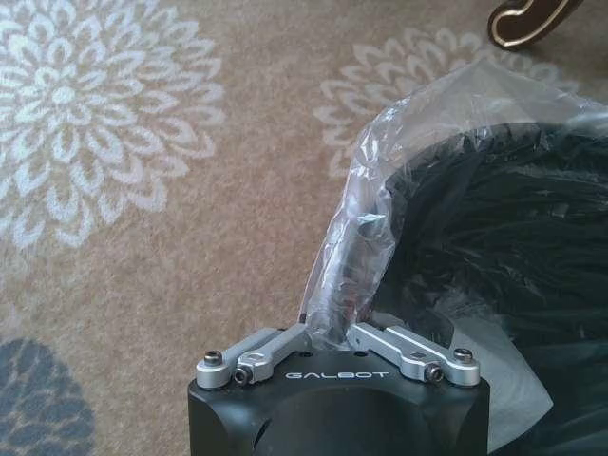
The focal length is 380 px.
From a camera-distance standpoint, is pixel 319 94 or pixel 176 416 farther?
pixel 319 94

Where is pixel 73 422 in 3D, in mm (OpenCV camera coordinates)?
(-230, 187, 367)

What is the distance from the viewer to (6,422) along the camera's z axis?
1.190 ft

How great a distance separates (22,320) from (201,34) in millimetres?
459

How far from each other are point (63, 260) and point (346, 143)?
0.38m

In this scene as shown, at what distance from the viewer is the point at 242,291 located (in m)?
0.43

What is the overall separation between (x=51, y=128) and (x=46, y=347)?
0.28 m

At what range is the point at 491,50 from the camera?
0.61 m

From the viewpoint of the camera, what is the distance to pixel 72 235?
437 millimetres

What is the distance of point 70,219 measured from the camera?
1.457 feet

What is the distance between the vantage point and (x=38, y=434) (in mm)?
361

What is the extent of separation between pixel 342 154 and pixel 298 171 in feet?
0.22

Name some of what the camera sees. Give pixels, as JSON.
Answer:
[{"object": "clear crinkly plastic bag", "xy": [379, 190]}]

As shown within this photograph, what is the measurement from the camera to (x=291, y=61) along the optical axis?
1.852 ft

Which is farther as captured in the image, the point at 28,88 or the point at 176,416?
the point at 28,88

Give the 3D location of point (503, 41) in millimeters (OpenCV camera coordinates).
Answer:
(321, -312, 602)

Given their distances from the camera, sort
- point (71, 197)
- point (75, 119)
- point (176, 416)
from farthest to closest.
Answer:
1. point (75, 119)
2. point (71, 197)
3. point (176, 416)

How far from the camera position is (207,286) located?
0.43 m
